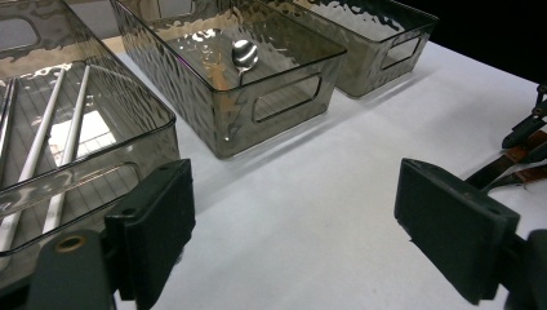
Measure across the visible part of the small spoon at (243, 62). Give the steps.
Actual size: about 2.9 cm
Edges: (234, 62), (256, 62)
Size in pixels = 256 - 234 = 22 px
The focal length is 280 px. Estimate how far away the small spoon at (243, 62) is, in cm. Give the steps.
Distance from the camera = focal length * actual size / size in pixels = 280 * 2.9 / 22 = 36.9 cm
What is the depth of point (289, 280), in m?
0.193
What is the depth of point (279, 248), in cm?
20.9
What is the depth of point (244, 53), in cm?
36.0
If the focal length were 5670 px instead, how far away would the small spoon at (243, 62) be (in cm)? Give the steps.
Distance from the camera = focal length * actual size / size in pixels = 5670 * 2.9 / 22 = 747.4 cm
